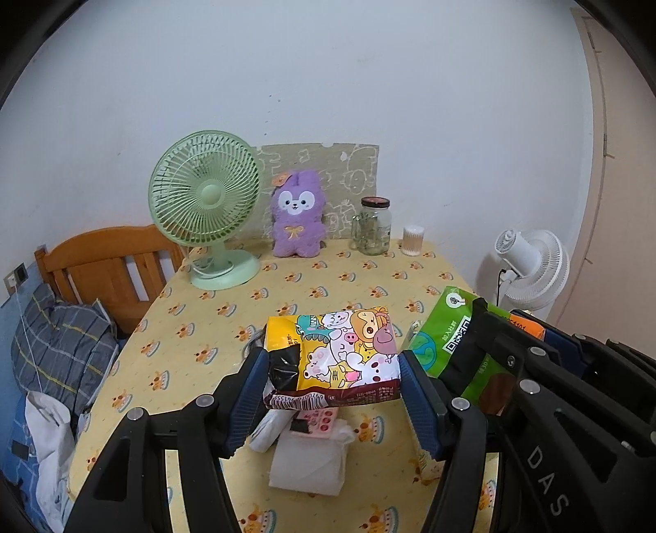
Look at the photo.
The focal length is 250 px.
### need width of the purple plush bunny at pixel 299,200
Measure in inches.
4.8

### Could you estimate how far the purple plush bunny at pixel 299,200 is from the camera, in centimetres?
58.7

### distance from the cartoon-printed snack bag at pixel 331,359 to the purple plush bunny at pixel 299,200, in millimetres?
533

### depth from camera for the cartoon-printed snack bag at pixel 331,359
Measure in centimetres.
12.0

